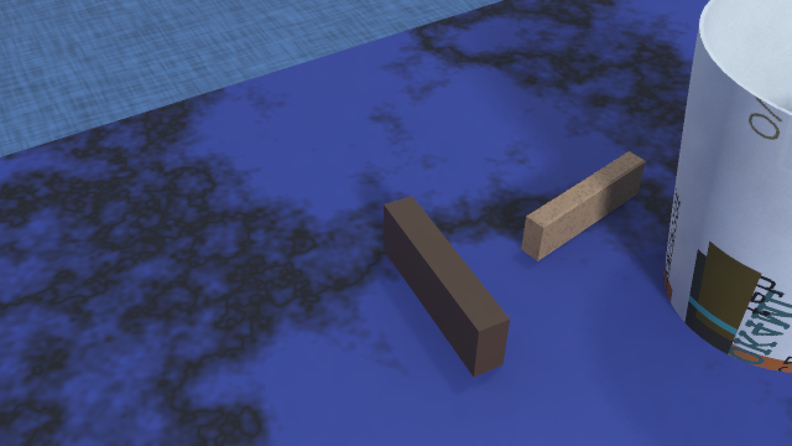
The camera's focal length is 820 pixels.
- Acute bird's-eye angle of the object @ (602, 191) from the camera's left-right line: 41°
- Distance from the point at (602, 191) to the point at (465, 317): 9 cm
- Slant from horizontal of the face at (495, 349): 90°
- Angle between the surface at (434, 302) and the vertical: 0°
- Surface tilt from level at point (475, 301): 0°
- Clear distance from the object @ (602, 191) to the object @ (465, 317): 4 cm
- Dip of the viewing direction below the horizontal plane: 42°
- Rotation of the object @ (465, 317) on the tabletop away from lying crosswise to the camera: 63°
